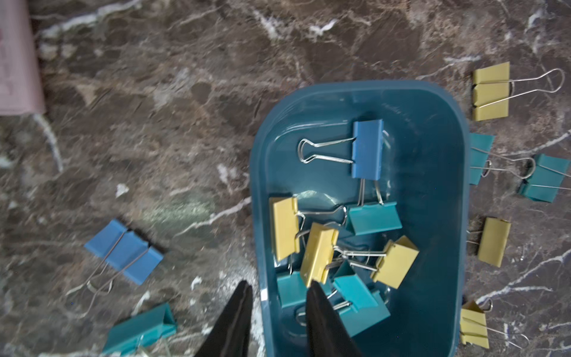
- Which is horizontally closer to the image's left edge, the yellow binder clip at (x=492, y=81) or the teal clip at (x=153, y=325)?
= the teal clip
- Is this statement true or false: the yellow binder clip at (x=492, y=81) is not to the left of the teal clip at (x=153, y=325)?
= true
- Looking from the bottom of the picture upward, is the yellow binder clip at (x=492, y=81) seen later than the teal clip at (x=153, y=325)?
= yes
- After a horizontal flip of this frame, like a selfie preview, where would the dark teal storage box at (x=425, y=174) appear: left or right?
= left
